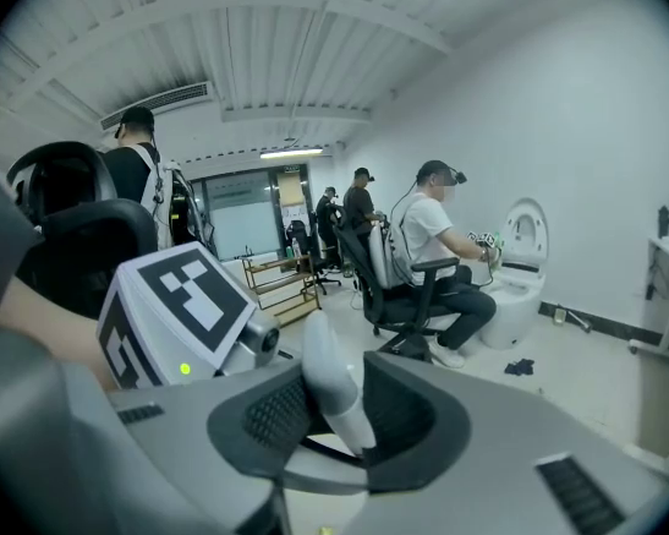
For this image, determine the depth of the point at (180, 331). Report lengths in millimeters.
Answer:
71 millimeters.
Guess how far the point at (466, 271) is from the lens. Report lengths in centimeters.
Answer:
122.1 centimeters.
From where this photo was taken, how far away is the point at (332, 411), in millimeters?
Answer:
86 millimeters.
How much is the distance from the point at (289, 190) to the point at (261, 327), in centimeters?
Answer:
471.0 centimeters.
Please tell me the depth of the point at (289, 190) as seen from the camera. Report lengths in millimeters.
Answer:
4273 millimeters.
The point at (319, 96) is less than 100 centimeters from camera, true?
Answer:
No.
